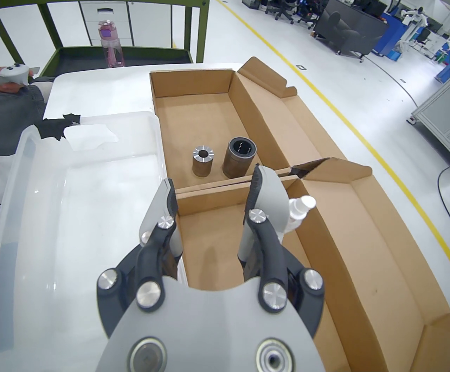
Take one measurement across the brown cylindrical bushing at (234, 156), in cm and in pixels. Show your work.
Actual span ≈ 4.9 cm
Endpoints: (225, 154), (251, 161)
Span in pixels = √((251 - 225)² + (161 - 154)²) = 27 px
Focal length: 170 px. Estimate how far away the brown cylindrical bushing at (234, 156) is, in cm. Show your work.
Distance = focal length · actual span / span in pixels = 170 · 4.9 / 27 = 30.9 cm
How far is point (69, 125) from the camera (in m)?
0.250
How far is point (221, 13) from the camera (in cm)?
271.5
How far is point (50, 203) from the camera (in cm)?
26.9
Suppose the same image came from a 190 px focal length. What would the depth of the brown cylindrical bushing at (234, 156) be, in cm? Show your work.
Distance = focal length · actual span / span in pixels = 190 · 4.9 / 27 = 34.5 cm
